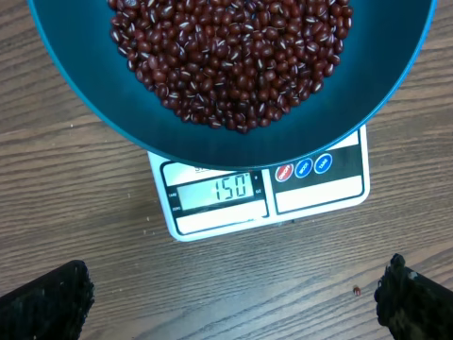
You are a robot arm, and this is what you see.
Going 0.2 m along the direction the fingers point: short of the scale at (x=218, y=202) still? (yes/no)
no
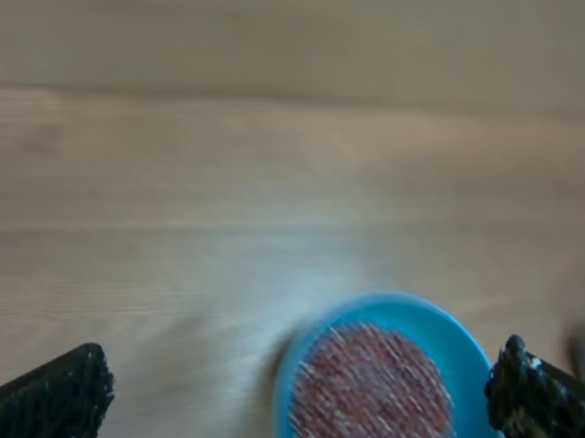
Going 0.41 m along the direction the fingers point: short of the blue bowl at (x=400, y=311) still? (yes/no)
no
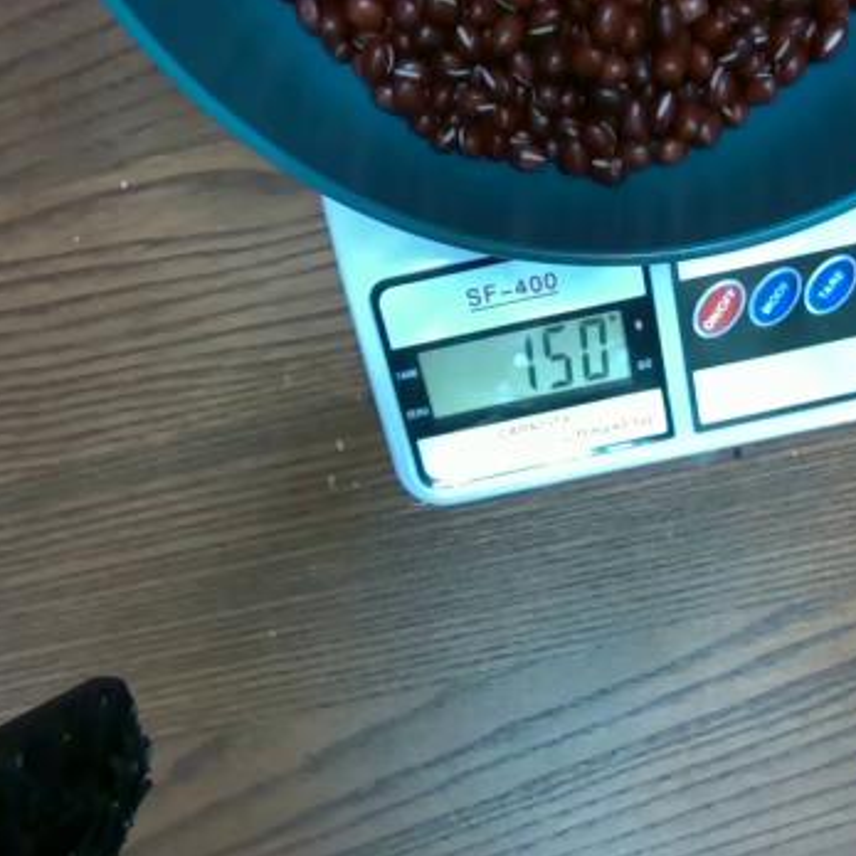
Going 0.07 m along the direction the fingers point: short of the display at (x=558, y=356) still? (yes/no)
yes
